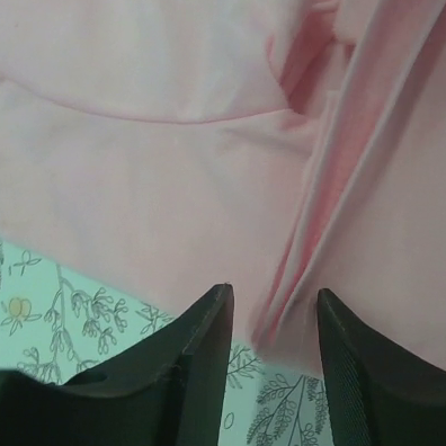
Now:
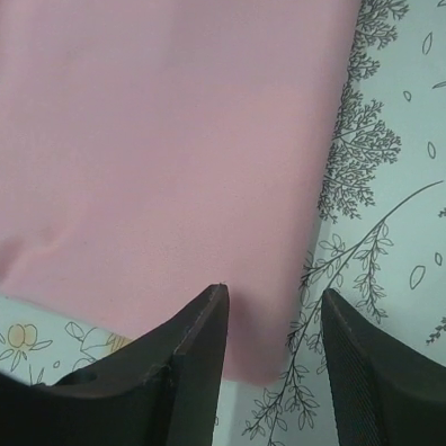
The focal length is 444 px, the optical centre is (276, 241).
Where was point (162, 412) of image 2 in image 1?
on the gripper
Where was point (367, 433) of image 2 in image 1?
on the gripper
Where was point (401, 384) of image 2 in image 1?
on the gripper
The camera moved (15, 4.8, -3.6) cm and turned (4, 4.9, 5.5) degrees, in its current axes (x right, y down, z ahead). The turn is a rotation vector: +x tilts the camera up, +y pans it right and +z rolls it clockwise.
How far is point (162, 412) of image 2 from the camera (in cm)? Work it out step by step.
Same point in image 1: it moves with the camera, so can't triangulate
Depth by eye ≈ 6.8 cm
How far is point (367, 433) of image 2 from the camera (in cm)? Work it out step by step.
Same point in image 1: it moves with the camera, so can't triangulate
Depth by eye ≈ 7.1 cm
